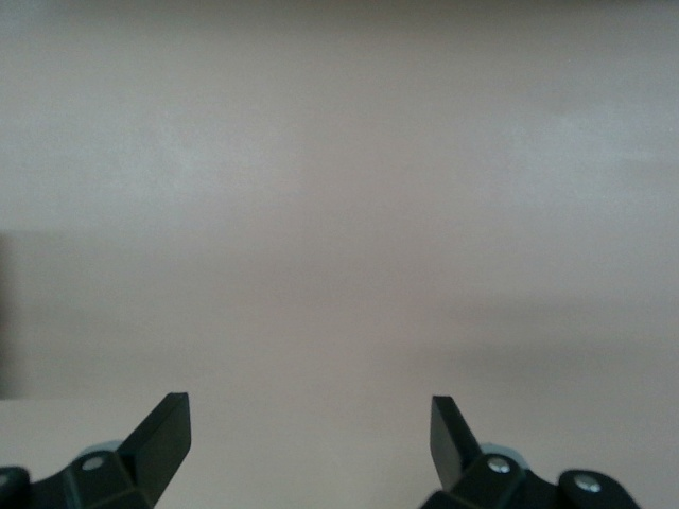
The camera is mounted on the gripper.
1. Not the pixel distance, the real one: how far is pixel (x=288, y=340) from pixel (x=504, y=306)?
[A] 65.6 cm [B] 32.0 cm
B
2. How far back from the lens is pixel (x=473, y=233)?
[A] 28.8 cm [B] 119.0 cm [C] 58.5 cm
C
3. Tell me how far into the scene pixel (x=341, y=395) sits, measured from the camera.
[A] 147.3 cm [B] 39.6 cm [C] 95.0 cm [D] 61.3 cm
D
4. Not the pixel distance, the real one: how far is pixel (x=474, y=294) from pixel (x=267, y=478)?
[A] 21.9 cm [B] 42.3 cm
B
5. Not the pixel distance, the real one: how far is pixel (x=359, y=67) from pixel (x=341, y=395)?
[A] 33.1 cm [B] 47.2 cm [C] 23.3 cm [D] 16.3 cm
B
